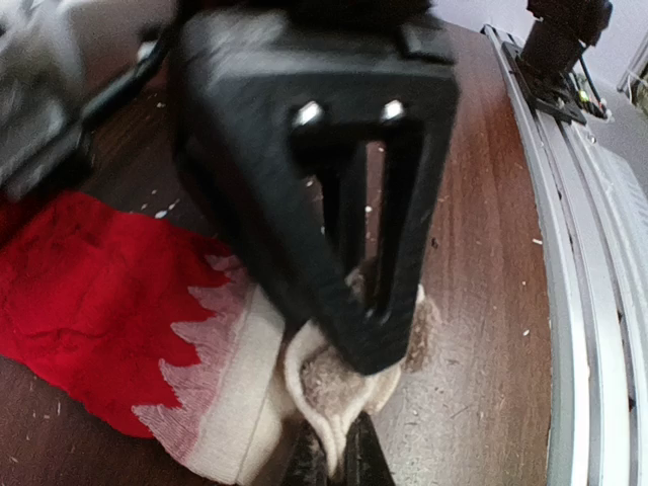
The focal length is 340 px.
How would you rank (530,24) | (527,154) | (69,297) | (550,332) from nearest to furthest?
1. (69,297)
2. (550,332)
3. (527,154)
4. (530,24)

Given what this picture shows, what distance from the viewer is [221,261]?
122mm

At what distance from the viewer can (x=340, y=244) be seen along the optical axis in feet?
0.37

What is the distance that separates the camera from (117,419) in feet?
0.28

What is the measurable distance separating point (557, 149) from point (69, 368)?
32.9 centimetres

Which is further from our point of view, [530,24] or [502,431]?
[530,24]

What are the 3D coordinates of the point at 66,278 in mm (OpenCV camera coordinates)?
(-106, 11, 106)

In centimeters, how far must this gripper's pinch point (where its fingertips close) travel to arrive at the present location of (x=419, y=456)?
3.2

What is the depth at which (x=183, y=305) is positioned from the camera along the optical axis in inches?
4.38

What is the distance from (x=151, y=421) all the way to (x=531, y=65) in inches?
16.98

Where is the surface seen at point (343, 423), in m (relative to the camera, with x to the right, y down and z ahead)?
(0.003, 0.044, 0.080)

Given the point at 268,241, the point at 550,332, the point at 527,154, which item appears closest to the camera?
the point at 268,241

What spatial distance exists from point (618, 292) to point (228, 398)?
0.663 feet

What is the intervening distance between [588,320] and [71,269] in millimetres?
235

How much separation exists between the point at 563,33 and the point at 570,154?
0.15 m

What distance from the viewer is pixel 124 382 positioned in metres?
0.09

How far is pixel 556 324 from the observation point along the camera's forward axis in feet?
0.43

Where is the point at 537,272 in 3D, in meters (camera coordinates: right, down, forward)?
(0.101, 0.010, 0.148)

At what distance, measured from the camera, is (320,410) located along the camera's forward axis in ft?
0.27

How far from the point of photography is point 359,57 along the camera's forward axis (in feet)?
0.20

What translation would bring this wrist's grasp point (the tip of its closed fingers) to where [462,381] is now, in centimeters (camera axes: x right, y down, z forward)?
(4.7, -0.5, 2.0)

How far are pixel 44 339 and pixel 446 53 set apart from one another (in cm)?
15.9

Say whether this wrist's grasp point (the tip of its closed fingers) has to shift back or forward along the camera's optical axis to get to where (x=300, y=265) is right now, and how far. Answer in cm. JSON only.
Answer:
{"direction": "back", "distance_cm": 2.5}

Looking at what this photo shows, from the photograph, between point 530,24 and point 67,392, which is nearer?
point 67,392

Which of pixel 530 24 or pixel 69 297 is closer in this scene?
pixel 69 297

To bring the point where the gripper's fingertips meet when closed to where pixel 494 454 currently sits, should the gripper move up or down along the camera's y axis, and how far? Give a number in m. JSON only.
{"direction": "down", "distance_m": 0.020}

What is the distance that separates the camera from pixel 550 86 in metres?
0.28
